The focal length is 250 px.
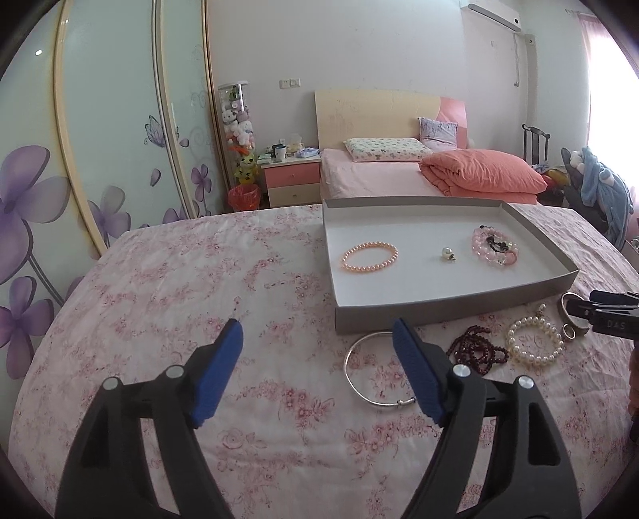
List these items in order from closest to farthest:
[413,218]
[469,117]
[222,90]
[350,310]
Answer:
[350,310] < [413,218] < [222,90] < [469,117]

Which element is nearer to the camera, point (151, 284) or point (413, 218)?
point (151, 284)

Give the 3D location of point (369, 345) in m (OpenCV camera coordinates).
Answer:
(0.041, 0.069, 0.190)

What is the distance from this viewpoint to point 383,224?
339 millimetres

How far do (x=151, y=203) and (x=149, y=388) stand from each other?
4.185 feet

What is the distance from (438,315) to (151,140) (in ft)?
4.65

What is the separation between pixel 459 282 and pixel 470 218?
0.551 ft

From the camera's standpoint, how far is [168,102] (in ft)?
3.24

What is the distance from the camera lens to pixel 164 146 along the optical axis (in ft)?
3.55

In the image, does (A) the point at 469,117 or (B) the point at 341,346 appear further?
(A) the point at 469,117

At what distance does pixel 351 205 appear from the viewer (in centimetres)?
34.8

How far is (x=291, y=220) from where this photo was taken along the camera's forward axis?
1.235 ft

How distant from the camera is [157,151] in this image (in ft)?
3.38

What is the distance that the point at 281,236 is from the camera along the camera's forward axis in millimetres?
335

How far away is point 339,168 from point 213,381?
1627 millimetres

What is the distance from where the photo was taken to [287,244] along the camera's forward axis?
319 mm

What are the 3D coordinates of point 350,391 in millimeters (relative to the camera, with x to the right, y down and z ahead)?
(23, 94, 158)
